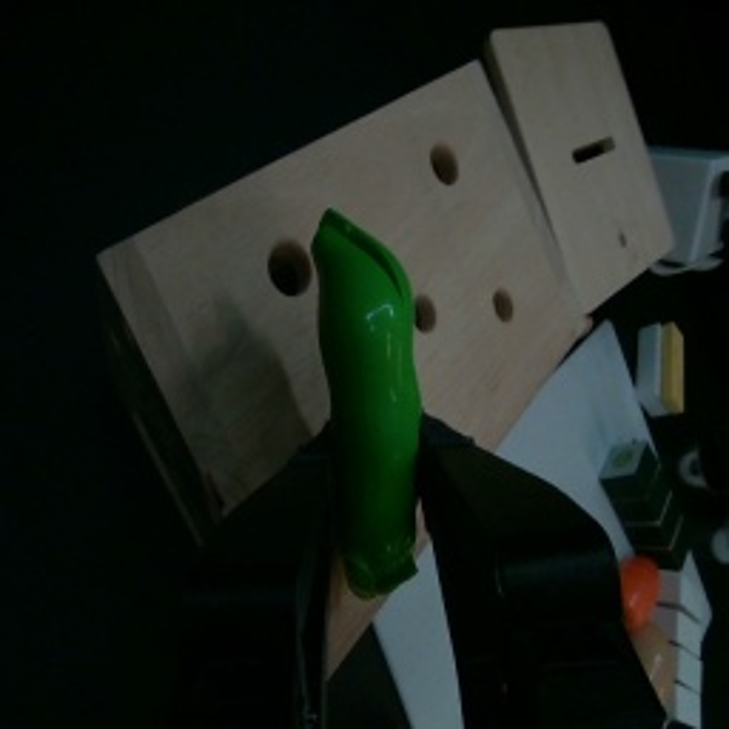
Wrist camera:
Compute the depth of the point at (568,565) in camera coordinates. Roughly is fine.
7 cm.

